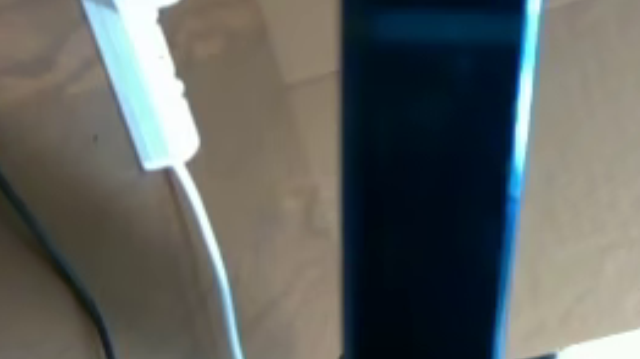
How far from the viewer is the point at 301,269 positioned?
0.833m

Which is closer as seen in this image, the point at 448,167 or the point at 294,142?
the point at 448,167

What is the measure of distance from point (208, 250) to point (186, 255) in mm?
22

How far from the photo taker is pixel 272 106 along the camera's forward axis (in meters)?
0.894

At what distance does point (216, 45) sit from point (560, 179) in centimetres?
42.6

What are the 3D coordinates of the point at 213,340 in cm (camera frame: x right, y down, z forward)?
(-7.3, 11.4, 58.3)

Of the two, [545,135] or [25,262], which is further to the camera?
[545,135]

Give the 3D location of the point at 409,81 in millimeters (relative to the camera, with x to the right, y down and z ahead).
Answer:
(6, -6, 48)

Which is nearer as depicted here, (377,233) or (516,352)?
(377,233)

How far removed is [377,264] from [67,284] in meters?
0.403

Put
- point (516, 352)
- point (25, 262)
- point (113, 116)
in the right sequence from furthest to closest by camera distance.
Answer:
1. point (516, 352)
2. point (113, 116)
3. point (25, 262)

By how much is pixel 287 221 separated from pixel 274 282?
10.0 cm

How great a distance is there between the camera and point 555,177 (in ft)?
2.985

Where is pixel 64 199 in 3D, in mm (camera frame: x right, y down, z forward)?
(-136, 10, 448)

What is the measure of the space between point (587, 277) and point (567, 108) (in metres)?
0.210

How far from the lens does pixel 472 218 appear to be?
5.1cm

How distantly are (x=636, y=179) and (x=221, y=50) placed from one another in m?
0.489

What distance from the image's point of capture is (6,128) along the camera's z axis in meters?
0.415

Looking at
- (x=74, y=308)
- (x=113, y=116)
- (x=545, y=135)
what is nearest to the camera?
(x=74, y=308)

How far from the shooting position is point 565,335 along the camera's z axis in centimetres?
96.9

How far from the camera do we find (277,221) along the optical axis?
2.636 ft

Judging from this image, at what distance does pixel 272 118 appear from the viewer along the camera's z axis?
882mm

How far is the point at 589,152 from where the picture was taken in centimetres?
89.0
